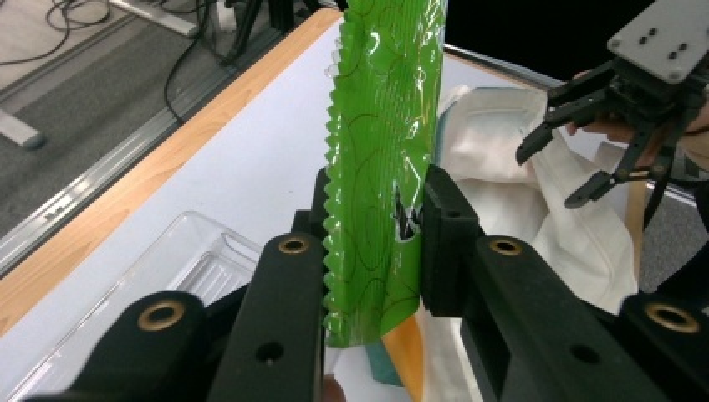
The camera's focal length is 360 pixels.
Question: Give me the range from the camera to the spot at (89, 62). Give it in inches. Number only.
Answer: 56.6

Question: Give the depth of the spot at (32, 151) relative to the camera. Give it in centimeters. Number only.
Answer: 118.4

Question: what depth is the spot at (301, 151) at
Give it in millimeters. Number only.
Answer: 459

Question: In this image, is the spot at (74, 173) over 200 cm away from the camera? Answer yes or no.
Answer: No

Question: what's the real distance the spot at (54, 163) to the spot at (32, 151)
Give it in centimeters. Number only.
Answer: 9.5

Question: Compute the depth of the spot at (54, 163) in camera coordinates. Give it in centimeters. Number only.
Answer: 116.8

